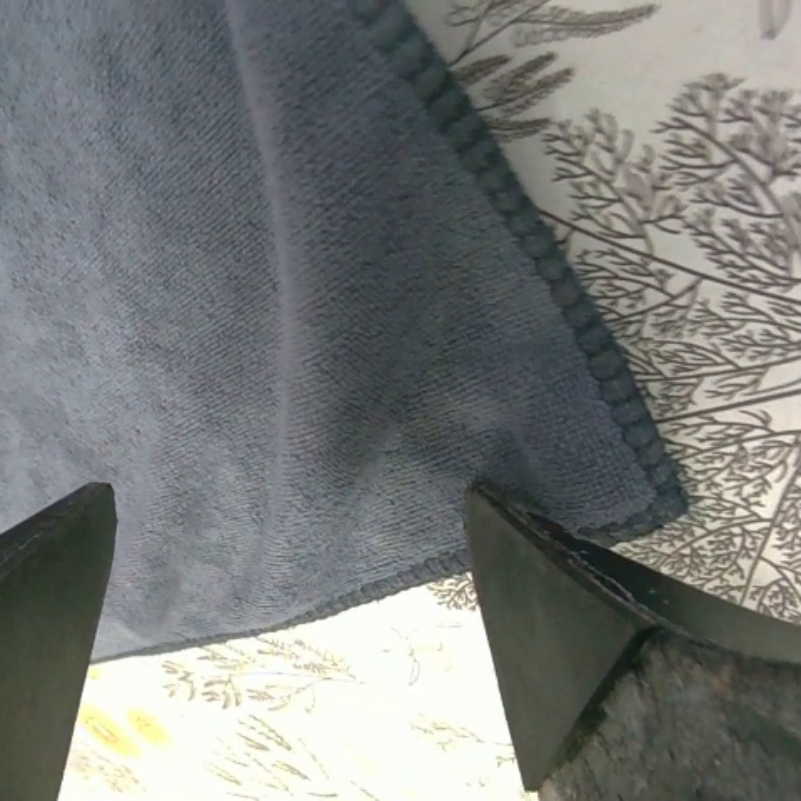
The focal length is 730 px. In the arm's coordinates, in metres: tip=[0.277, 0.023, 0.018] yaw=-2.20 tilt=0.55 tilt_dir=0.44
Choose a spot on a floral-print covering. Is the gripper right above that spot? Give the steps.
Floral-print covering: pixel (748, 141)
Going straight down, the gripper lands at: (324, 451)
Offset right in the picture ~ 0.060 m
Offset up in the picture ~ 0.074 m
Picture right, in the arm's axes = (cos(yaw), sin(yaw)) = (cos(-2.20), sin(-2.20)) = (-0.589, -0.808)
Picture up, in the arm's axes = (-sin(yaw), cos(yaw)) = (0.808, -0.589)
Move = offset right * picture right + offset up * picture up = 0.060 * (-0.589, -0.808) + 0.074 * (0.808, -0.589) = (0.024, -0.092) m
Goal = tip + move = (0.277, 0.023) + (0.024, -0.092) = (0.301, -0.069) m
Length of the move = sqrt(0.024**2 + (-0.092)**2) = 0.095 m
Lined up (within 0.02 m)? 0.095 >= 0.02, so no
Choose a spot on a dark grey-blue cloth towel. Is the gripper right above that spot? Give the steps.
Dark grey-blue cloth towel: pixel (25, 249)
Going straight down, the gripper lands at: (324, 451)
Offset right in the picture ~ -0.084 m
Offset up in the picture ~ 0.029 m
Picture right, in the arm's axes = (cos(yaw), sin(yaw)) = (cos(-2.20), sin(-2.20)) = (-0.589, -0.808)
Picture up, in the arm's axes = (-sin(yaw), cos(yaw)) = (0.808, -0.589)
Move = offset right * picture right + offset up * picture up = -0.084 * (-0.589, -0.808) + 0.029 * (0.808, -0.589) = (0.073, 0.051) m
Goal = tip + move = (0.277, 0.023) + (0.073, 0.051) = (0.350, 0.074) m
Length of the move = sqrt(0.073**2 + 0.051**2) = 0.089 m
Lined up (within 0.02 m)? 0.089 >= 0.02, so no
